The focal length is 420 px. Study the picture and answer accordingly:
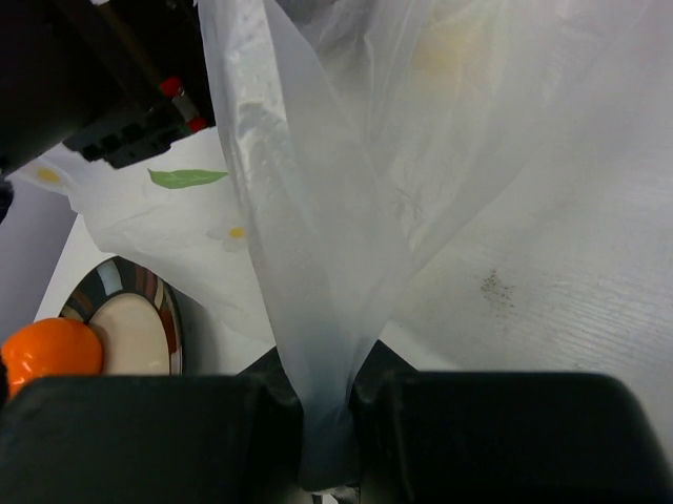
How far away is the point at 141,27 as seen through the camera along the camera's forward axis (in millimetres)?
134

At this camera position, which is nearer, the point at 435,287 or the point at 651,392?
the point at 651,392

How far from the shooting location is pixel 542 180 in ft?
0.66

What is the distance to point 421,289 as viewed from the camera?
8.74 inches

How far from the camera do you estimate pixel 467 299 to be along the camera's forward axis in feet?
0.68

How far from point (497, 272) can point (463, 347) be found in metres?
0.04

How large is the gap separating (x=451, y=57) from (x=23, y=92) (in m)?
0.22

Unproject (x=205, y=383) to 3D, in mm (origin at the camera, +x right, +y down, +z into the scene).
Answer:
(-11, 11, 35)

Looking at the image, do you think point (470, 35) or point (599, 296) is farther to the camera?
point (470, 35)

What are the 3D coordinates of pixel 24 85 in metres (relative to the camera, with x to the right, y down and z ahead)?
(-0.091, -0.049, 0.121)

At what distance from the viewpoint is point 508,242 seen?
0.665 feet

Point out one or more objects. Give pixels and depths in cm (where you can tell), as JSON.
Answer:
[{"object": "round dark-rimmed plate", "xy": [168, 331], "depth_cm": 30.6}, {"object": "orange fruit", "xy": [47, 352], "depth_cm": 32.9}, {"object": "bag", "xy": [315, 263]}]

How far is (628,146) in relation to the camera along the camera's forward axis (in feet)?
0.60

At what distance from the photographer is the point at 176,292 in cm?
33.6

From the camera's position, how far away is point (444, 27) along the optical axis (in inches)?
9.96

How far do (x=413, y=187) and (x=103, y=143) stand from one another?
0.511 feet

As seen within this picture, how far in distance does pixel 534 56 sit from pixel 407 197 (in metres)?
0.10

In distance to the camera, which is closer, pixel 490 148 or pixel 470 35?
pixel 490 148
